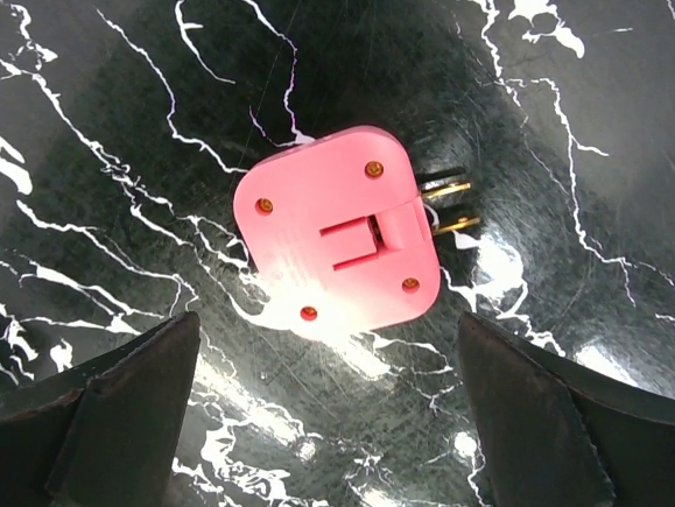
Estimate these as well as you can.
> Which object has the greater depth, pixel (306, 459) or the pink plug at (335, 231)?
Pixel (306, 459).
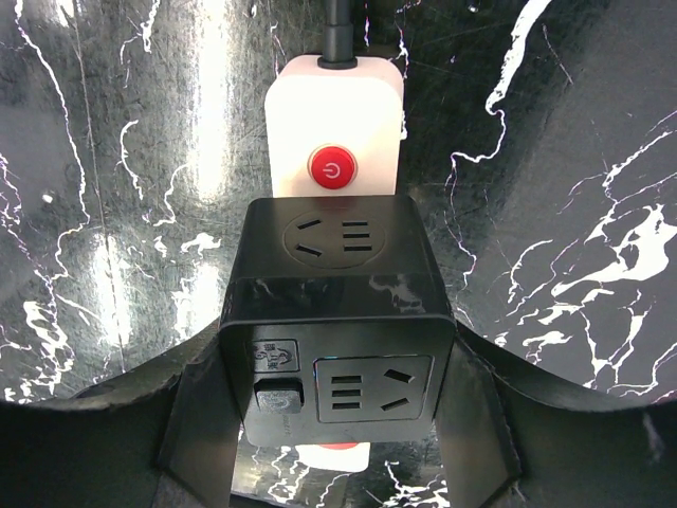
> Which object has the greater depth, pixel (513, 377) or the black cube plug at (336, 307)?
The black cube plug at (336, 307).
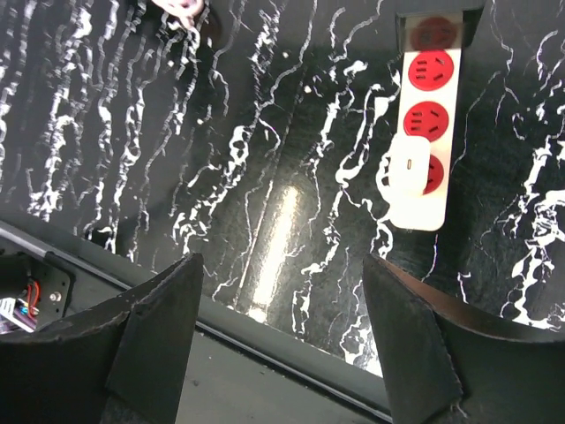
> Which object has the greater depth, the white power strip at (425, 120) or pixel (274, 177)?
Pixel (274, 177).
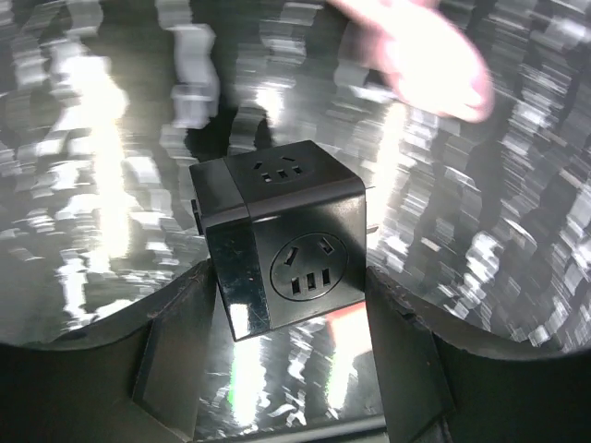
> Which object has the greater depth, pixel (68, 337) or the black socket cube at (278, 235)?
The black socket cube at (278, 235).
